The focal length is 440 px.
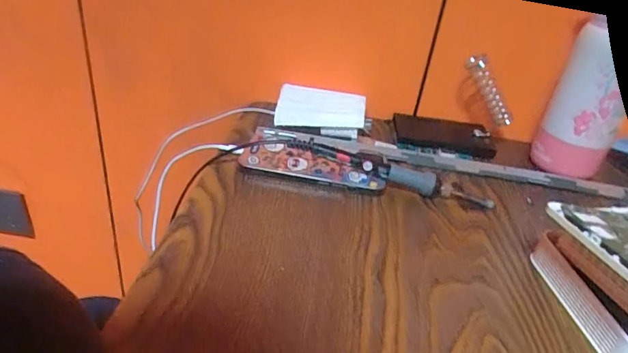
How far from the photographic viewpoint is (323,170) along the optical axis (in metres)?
0.41

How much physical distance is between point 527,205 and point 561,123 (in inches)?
3.43

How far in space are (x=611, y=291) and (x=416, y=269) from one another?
0.401ft

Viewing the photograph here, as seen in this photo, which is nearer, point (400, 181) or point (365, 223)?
point (365, 223)

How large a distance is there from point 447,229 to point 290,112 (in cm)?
20.9

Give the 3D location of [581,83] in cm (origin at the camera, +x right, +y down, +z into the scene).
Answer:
(24.4, -8.5, 40.5)

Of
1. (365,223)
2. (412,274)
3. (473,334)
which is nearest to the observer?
(473,334)

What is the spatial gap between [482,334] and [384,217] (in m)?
0.12

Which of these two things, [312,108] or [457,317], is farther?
[312,108]

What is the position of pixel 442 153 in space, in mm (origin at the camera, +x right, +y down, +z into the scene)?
(133, -24, 458)

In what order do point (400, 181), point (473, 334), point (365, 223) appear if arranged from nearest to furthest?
point (473, 334)
point (365, 223)
point (400, 181)

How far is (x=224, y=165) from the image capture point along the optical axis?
42.8cm

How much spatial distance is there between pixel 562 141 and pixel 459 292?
21.8 cm

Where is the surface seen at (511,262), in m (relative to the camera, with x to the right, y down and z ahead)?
(0.155, 0.068, 0.349)

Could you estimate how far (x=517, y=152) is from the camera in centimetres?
50.3

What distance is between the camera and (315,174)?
409 mm

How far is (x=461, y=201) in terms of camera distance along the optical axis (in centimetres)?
39.5

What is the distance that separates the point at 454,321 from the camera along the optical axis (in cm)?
29.4

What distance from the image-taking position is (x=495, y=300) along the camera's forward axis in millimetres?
315

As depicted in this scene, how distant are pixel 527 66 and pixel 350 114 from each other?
0.30m

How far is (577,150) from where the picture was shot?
1.432 ft

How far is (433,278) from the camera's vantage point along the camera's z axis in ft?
1.06

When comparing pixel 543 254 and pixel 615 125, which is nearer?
pixel 543 254
